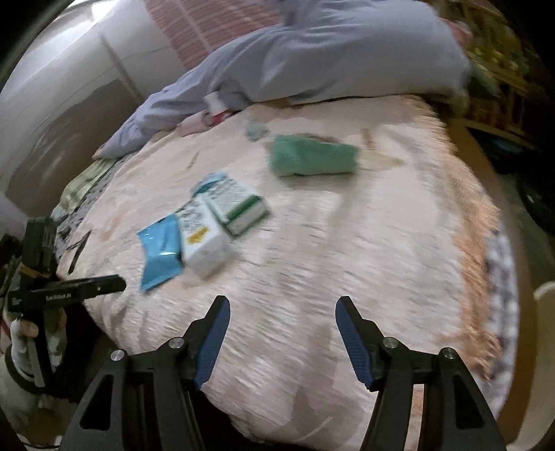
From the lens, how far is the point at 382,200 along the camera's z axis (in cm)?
18.0

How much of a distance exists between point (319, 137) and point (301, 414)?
0.818 ft

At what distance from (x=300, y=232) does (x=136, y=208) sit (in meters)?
0.422

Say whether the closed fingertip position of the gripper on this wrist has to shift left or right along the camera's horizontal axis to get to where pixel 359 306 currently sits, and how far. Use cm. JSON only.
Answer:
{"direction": "right", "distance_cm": 5.4}

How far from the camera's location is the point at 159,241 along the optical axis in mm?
251

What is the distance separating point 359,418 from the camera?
0.096m

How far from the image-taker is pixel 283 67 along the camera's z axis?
27.0cm

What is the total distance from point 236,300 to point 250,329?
3.0 centimetres

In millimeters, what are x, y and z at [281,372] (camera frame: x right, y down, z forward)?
(1, 88, 130)

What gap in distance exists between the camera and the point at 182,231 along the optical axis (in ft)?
0.720

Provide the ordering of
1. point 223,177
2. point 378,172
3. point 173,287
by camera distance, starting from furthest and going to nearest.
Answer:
point 223,177
point 173,287
point 378,172

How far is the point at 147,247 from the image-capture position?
0.821 ft

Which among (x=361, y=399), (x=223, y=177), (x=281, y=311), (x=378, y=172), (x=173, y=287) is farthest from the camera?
(x=223, y=177)

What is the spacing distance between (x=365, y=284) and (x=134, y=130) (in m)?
1.157

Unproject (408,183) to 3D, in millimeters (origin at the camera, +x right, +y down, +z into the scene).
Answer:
(131, -64, 182)

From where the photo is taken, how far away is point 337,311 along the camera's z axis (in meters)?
0.112

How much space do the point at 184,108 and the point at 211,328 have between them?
0.707 meters

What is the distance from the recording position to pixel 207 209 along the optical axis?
0.233 m

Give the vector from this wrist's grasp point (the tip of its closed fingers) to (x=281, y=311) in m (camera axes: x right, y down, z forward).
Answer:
(0.001, 0.013, 0.028)

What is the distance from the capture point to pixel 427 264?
0.132 metres

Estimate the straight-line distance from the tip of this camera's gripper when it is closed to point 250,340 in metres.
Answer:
0.049

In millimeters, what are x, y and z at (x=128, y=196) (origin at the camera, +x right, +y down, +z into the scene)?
(-421, -138, 481)

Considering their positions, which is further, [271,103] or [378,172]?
[271,103]

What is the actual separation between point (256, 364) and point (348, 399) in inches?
2.77

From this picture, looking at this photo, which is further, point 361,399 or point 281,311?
point 281,311

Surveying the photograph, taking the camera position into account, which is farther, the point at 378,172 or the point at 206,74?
the point at 206,74

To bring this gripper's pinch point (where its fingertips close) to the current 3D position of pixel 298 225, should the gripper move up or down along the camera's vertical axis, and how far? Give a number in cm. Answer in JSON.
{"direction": "up", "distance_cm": 5.6}
